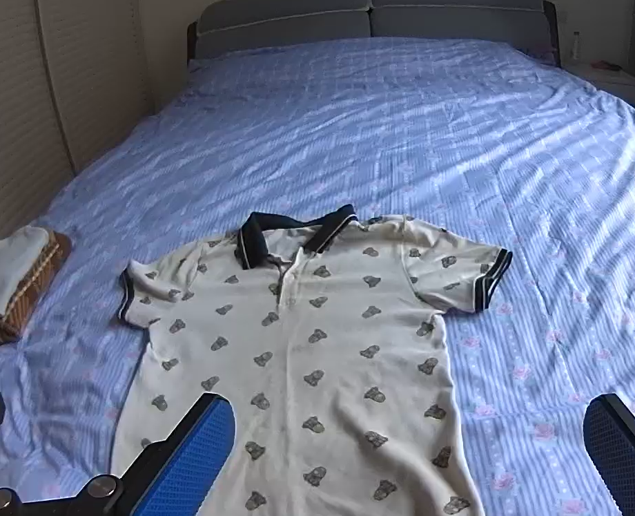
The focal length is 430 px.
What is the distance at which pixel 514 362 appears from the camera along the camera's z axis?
41.0cm

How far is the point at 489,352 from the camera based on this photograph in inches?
16.74

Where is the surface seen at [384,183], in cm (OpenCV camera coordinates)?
(11.2, -12.7, 70.8)

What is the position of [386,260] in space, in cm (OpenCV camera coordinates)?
(9.1, 0.4, 55.6)

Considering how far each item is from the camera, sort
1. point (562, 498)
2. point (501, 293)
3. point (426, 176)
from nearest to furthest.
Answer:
point (562, 498)
point (501, 293)
point (426, 176)

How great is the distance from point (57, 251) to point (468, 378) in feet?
2.357

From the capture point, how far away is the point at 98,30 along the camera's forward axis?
1.772m

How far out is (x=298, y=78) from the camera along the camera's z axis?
4.876 feet

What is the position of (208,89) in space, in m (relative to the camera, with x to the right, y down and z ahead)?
(-0.468, -0.675, 1.606)

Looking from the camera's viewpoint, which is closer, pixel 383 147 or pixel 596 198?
pixel 596 198

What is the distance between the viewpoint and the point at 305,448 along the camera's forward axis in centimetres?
37.9

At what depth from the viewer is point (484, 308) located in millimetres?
459

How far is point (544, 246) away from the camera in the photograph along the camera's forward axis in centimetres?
53.6

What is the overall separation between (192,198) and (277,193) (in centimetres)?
18.2

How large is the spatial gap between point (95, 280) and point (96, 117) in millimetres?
1643

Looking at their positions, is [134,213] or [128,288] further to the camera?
[134,213]

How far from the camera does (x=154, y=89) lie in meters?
2.391

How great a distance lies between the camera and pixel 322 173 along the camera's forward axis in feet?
2.506

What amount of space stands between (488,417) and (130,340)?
0.444 meters

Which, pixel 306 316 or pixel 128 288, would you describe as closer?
pixel 306 316

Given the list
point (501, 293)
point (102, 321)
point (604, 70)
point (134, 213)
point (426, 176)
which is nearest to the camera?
point (501, 293)

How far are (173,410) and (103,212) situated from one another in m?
0.557

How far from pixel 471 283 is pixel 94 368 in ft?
1.600
